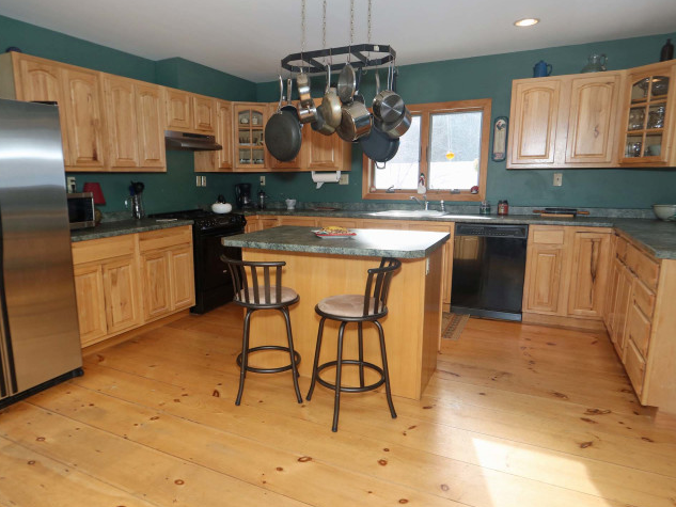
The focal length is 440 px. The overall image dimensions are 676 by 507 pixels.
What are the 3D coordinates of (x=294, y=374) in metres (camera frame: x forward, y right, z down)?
(2.60, -0.27, 0.72)

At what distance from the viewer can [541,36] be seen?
404 cm

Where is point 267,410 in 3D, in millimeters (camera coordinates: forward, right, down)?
(2524, -415, 916)

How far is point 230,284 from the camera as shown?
4666 millimetres

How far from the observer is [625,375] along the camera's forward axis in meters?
3.14

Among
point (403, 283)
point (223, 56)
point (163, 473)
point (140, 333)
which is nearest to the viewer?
point (163, 473)

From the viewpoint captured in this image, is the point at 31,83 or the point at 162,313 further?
the point at 162,313

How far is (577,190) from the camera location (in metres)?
4.46

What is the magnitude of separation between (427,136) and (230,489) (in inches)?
163

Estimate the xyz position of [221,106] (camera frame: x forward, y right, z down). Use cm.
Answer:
(485, -131, -165)

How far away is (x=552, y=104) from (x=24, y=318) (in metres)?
4.50

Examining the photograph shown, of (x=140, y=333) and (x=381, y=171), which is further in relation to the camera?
(x=381, y=171)

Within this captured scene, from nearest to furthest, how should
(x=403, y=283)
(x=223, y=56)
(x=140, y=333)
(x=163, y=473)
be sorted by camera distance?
(x=163, y=473)
(x=403, y=283)
(x=140, y=333)
(x=223, y=56)

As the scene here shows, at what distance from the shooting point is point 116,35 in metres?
3.72

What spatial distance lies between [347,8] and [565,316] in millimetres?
3191

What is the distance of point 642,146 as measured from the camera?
3.83 metres

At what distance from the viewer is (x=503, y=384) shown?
293cm

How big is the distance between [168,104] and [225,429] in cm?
317

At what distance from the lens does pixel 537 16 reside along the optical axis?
352 cm

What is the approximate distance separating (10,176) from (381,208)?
3.68 m

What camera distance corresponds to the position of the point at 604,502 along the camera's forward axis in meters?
1.88

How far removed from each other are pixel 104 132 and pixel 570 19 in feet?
12.7

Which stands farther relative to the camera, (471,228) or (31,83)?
(471,228)
